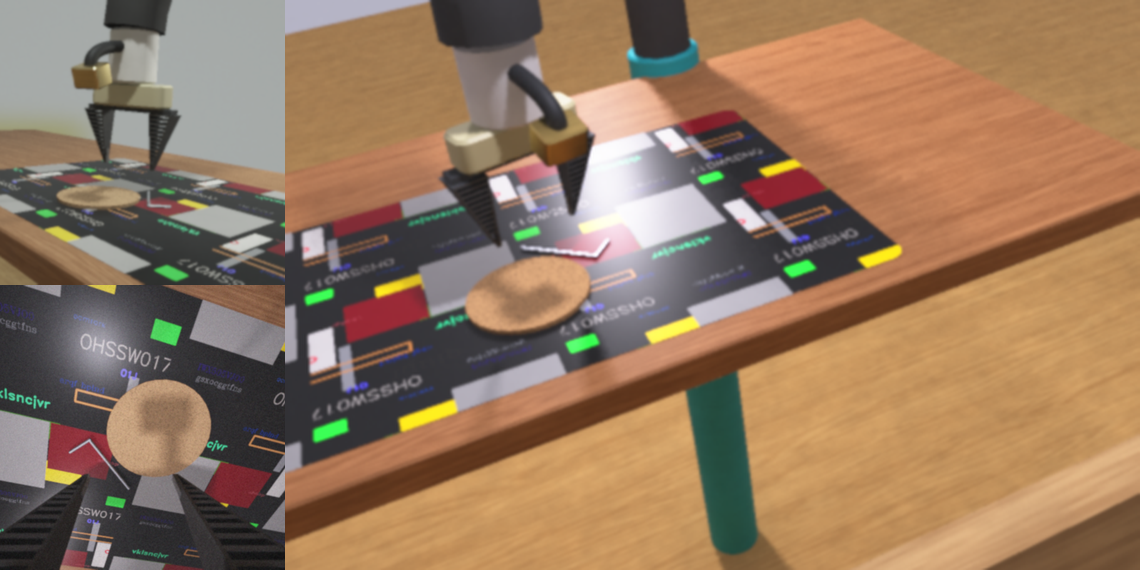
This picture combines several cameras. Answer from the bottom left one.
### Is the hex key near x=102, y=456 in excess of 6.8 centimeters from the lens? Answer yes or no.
yes

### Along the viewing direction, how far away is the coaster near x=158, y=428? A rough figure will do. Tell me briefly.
The depth is 14 centimeters.

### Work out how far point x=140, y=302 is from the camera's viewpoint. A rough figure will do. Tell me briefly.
I'd estimate 11 centimeters.

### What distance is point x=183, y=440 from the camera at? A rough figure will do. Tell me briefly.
Roughly 15 centimeters.

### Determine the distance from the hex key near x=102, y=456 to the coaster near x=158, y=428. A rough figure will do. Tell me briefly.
6 centimeters or so.

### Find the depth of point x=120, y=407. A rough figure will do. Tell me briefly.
13 centimeters or so.

